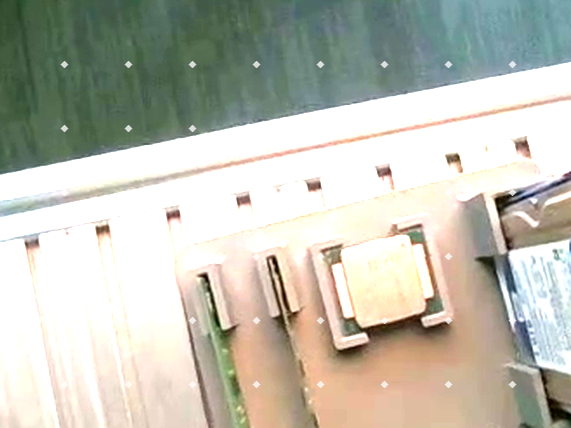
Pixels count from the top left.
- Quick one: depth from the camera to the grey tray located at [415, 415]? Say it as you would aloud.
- thirty-six centimetres
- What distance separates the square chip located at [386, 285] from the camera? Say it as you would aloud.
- thirty-six centimetres
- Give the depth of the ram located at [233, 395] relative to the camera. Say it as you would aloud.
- thirty-five centimetres
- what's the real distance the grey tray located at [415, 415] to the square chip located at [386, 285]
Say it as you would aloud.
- seven centimetres
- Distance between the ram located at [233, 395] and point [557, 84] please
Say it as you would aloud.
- twenty-five centimetres
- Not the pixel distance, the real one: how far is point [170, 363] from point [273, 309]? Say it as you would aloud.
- seven centimetres
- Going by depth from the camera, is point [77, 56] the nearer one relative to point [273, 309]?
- nope
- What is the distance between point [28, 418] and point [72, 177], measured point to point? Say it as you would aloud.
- fourteen centimetres
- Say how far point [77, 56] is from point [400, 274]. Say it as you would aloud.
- one hundred six centimetres
